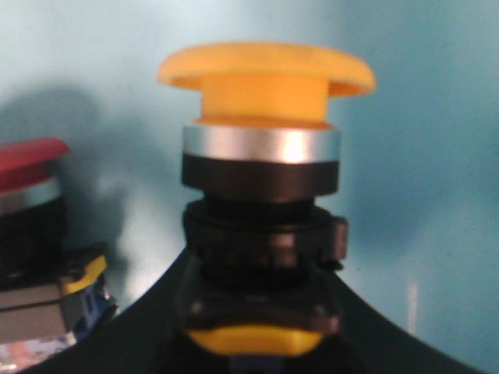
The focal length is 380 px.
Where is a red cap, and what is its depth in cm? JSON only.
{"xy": [23, 159], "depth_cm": 12.1}
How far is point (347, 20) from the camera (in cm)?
14.1
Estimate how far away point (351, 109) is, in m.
0.14
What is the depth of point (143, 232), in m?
0.14
